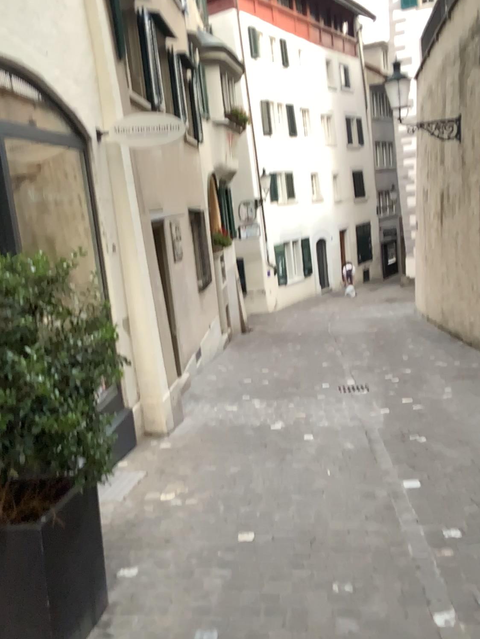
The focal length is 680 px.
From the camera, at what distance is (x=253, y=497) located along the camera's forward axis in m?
4.35

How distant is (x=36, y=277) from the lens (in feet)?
8.33

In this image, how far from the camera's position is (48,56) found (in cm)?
474

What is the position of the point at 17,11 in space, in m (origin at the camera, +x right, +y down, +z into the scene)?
(-1.41, -1.95, 4.27)

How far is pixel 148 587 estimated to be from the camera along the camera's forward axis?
10.5ft

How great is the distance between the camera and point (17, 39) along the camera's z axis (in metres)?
4.21

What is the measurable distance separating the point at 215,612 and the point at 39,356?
1.37 m

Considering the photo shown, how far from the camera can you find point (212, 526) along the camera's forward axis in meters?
3.90

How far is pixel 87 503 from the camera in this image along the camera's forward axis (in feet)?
9.22

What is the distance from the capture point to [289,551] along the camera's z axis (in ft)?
11.5

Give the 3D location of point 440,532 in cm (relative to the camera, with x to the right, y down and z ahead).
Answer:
(106, 114, 365)

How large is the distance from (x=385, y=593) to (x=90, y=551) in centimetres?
131

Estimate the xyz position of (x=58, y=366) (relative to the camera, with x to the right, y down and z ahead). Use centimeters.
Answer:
(-68, 18, 253)

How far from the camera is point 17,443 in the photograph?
2.41 metres
